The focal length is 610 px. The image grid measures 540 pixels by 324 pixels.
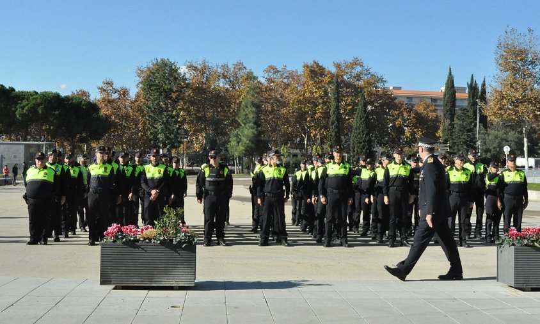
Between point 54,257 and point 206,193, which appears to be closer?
point 54,257

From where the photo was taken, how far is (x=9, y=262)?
995cm

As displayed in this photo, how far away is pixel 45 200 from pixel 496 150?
6661cm

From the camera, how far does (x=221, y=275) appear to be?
29.8 ft

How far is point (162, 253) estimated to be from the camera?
7.36 m

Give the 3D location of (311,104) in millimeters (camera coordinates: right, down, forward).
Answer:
(4550, -6286, 65875)

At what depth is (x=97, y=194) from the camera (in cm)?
1245

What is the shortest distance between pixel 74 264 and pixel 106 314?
403 cm

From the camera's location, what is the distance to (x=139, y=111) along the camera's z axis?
7262 centimetres

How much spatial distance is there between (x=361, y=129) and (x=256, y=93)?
12311 millimetres

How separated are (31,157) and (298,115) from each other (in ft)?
97.5

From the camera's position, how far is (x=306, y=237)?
1460cm

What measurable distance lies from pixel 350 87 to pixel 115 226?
60447 mm

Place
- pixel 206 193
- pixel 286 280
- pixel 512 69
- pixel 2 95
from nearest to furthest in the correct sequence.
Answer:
pixel 286 280, pixel 206 193, pixel 512 69, pixel 2 95

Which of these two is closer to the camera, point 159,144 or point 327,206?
point 327,206

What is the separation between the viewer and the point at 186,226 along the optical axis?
767 centimetres

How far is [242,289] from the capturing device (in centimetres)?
777

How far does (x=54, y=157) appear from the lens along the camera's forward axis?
13.2 m

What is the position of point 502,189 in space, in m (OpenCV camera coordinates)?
(5.26, 0.61, 13.71)

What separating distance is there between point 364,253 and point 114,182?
5.49 meters

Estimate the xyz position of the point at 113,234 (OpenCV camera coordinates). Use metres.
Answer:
(-1.91, 0.88, 7.39)

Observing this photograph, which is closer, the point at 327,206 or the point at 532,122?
the point at 327,206

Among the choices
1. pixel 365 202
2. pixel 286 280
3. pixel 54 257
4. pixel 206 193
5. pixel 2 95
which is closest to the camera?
pixel 286 280
